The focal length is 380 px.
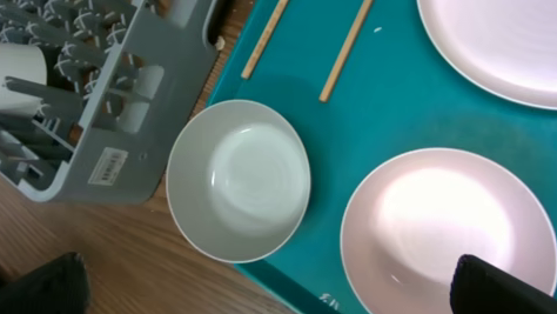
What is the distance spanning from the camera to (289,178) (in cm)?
31.2

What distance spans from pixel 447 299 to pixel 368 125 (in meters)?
0.131

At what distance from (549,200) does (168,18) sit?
29.9 cm

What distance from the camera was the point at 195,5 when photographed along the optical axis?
0.982ft

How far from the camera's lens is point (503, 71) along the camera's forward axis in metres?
0.262

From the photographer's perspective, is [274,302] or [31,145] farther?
[31,145]

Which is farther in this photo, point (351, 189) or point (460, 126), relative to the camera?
point (351, 189)

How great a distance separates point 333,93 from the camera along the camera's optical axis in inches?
12.17

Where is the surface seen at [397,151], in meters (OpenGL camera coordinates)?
(0.090, 0.005, -0.289)

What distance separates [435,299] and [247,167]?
0.170m

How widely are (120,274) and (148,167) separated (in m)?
0.117

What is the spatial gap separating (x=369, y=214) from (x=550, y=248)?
10.3cm

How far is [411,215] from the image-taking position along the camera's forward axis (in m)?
0.273

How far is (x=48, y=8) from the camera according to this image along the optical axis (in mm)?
394

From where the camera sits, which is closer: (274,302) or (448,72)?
(448,72)

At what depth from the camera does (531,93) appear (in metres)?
0.251

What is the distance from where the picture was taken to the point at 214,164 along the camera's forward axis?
0.335 m

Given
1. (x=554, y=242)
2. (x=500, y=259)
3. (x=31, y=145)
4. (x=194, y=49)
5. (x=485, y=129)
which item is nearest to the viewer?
(x=554, y=242)

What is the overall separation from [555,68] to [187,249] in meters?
0.319

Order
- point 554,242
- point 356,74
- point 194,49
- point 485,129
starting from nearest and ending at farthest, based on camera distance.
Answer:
point 554,242
point 485,129
point 356,74
point 194,49

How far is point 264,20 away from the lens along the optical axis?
0.330 m

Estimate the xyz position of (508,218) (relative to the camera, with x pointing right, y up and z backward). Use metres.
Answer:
(0.142, -0.038, -0.241)

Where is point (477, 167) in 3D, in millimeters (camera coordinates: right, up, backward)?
(122, -6, -237)
